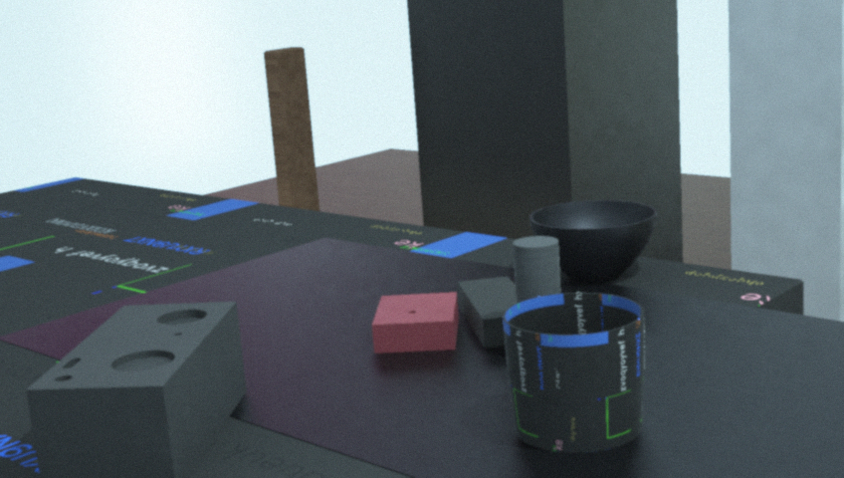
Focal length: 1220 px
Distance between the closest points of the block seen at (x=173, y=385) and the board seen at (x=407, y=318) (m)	0.092 m
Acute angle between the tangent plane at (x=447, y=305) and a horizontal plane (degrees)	0 deg
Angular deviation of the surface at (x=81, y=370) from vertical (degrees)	90 deg
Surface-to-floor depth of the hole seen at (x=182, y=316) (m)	0.005 m
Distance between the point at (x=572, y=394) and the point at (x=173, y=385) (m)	0.197 m
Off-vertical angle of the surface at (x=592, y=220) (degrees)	22 deg
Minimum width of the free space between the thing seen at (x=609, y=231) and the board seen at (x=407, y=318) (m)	0.090 m
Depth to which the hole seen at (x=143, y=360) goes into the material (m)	0.004 m
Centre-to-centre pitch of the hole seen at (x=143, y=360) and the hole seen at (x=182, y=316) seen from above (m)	0.073 m
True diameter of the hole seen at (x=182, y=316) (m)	0.028 m
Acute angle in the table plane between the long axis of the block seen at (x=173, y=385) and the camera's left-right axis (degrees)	84 deg
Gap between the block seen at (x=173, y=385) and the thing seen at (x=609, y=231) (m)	0.259 m
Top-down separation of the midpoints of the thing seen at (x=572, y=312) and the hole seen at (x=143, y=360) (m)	0.221 m
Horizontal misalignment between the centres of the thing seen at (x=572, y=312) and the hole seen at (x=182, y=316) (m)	0.224 m
